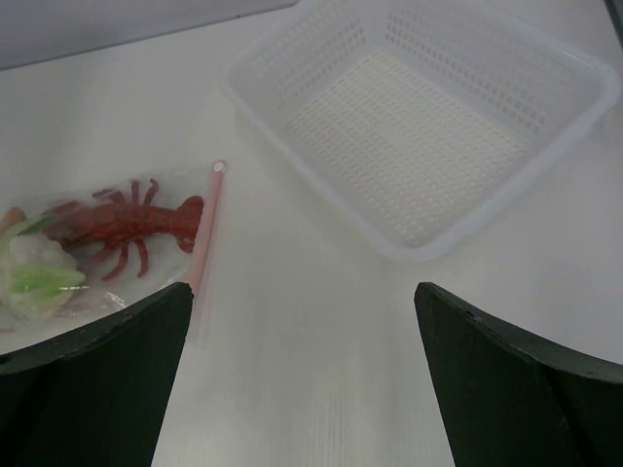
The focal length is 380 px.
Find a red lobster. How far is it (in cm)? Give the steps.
Position in the image: (120, 223)
Endpoints: (71, 248), (202, 209)
Size in pixels = sqrt((202 - 71)**2 + (248 - 209)**2) = 137 px
Actual size ~ 19.2 cm
Depth = focal length * actual size / size in pixels = 380 * 19.2 / 137 = 53.3 cm
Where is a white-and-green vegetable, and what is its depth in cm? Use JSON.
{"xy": [40, 276], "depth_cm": 42.6}
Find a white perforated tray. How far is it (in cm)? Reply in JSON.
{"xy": [421, 111], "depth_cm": 48.1}
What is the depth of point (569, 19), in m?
0.484
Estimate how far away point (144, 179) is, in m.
0.565
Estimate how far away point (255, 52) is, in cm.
46.1
